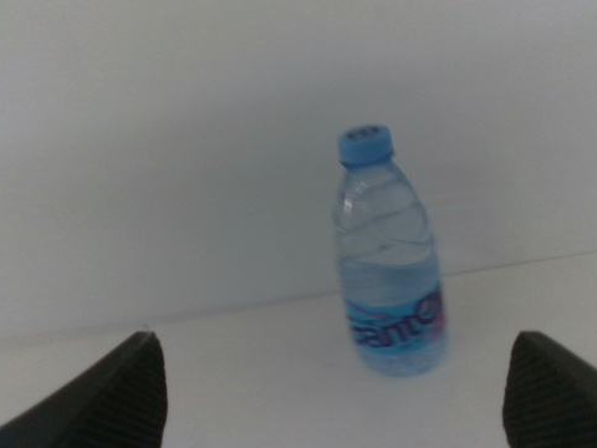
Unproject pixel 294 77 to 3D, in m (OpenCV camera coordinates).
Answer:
(-0.003, -0.107, 0.413)

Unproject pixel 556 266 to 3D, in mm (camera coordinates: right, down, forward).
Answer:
(211, 35, 459)

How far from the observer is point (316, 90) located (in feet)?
1.37

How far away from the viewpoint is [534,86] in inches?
16.03

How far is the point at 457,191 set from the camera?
0.45 m

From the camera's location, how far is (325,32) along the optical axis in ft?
1.30

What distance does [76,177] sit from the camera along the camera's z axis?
1.516ft

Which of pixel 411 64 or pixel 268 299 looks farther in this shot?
pixel 268 299

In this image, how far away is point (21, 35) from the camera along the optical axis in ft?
1.32

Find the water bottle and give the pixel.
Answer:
[392, 254]

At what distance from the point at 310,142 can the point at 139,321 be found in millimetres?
238

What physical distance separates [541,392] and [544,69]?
0.36 meters

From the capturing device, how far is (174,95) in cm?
42.3

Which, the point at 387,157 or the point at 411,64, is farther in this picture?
the point at 411,64

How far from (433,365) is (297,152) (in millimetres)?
188

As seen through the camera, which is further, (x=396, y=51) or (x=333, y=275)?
(x=333, y=275)

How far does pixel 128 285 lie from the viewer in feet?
1.68

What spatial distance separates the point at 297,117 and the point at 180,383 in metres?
0.22
